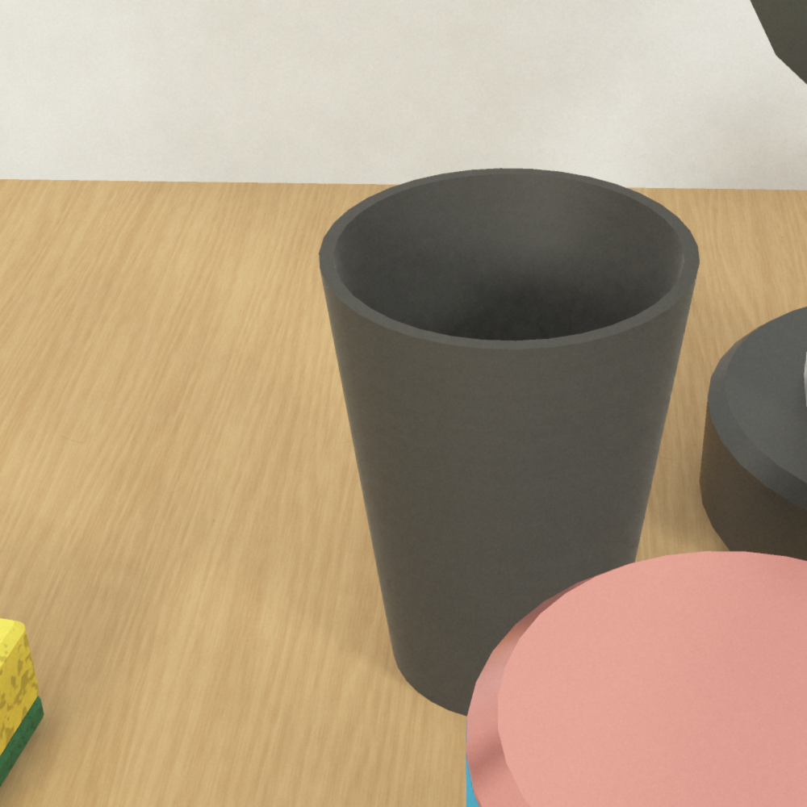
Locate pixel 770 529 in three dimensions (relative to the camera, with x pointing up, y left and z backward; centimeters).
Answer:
(-3.0, -8.8, -37.1)

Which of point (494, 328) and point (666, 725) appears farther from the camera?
point (494, 328)

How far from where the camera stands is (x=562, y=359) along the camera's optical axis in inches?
11.11

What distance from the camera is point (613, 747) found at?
0.19 m

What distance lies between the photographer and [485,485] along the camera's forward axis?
0.30 meters

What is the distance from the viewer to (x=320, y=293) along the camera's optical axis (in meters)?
0.51

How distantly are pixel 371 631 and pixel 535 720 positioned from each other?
0.588 ft

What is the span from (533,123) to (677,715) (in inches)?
15.32

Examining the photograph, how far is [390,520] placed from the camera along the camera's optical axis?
324mm

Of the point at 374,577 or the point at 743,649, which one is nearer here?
the point at 743,649

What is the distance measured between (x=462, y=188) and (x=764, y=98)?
9.56 inches

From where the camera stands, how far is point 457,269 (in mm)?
349

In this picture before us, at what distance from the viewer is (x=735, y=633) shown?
0.21 meters

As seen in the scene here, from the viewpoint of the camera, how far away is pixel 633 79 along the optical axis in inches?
21.52

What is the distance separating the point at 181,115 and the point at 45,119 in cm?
5.2

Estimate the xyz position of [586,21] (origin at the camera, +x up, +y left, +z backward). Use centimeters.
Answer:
(13.2, -6.3, -53.7)
